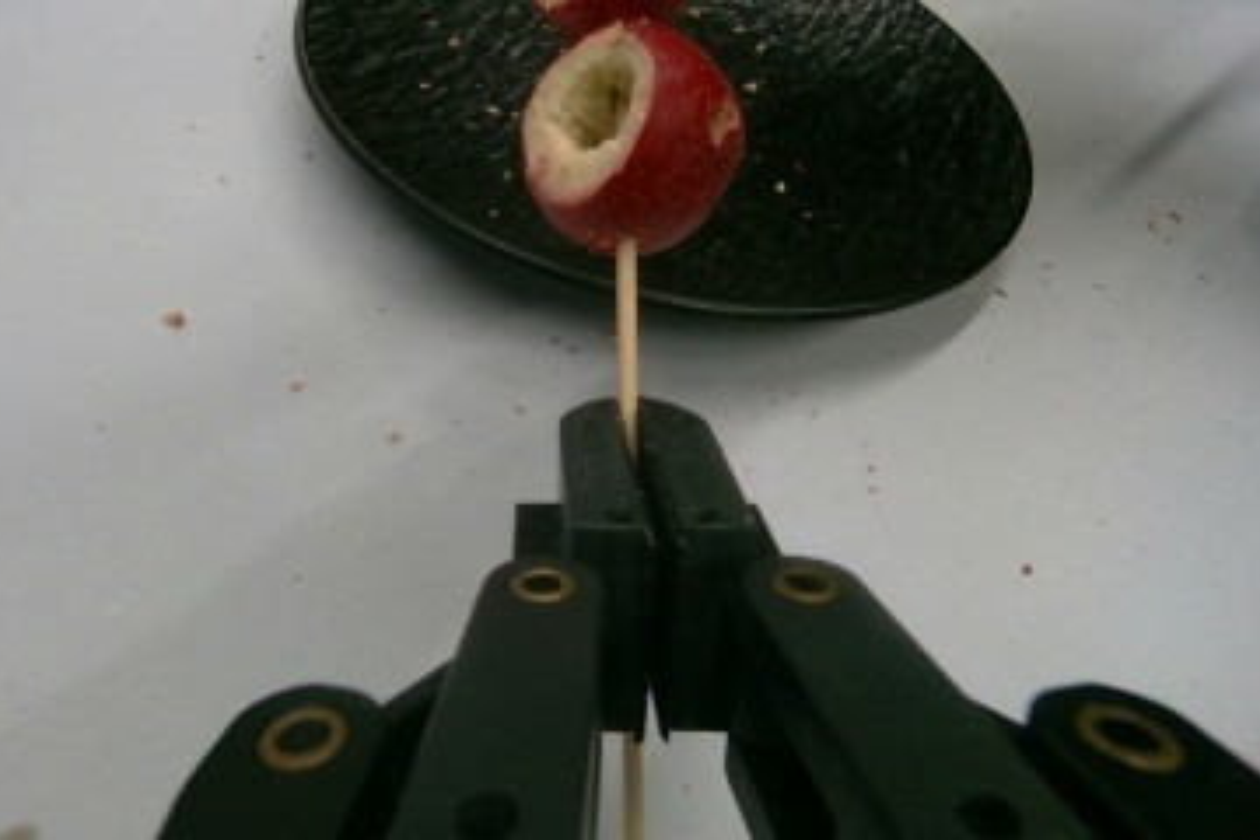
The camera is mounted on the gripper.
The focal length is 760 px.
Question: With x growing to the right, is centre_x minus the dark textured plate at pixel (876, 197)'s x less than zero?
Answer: Yes

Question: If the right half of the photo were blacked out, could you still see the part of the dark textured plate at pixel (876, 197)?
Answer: No

